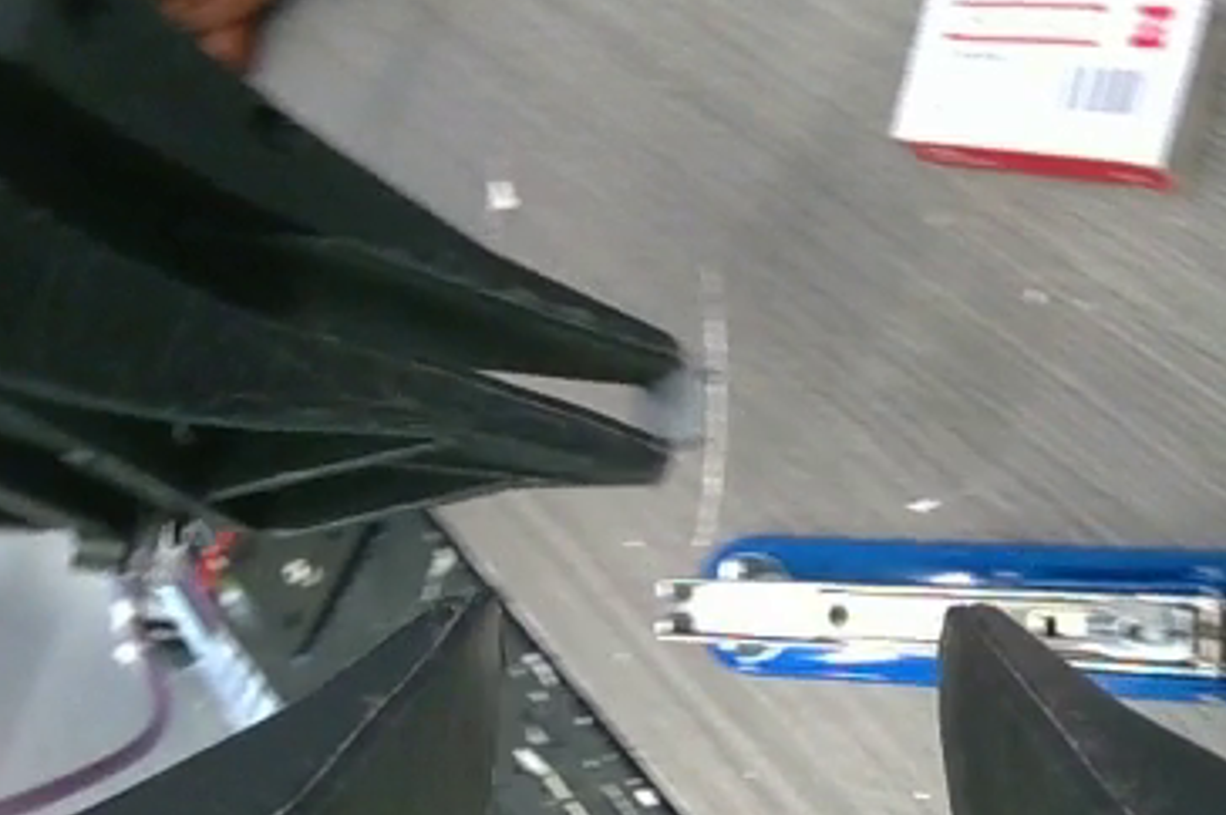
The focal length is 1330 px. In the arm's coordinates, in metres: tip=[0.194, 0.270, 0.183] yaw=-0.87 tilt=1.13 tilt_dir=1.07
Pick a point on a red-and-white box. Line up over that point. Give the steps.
Red-and-white box: at (1042, 82)
Going straight down, the gripper lands at: (1173, 632)
Offset right in the image ~ -0.025 m
Offset up in the image ~ 0.124 m
Image right, in the arm's axes = (cos(yaw), sin(yaw)) = (cos(-0.87), sin(-0.87)) = (0.645, -0.764)
Image up, in the arm's axes = (-sin(yaw), cos(yaw)) = (0.764, 0.645)
Move = offset right * image right + offset up * image up = -0.025 * (0.645, -0.764) + 0.124 * (0.764, 0.645) = (0.079, 0.099) m
New position = tip + move = (0.194, 0.270) + (0.079, 0.099) = (0.273, 0.369) m
Length of the move = sqrt(0.079**2 + 0.099**2) = 0.127 m
Lined up before the move (within 0.02 m)? 0.127 >= 0.02, so no
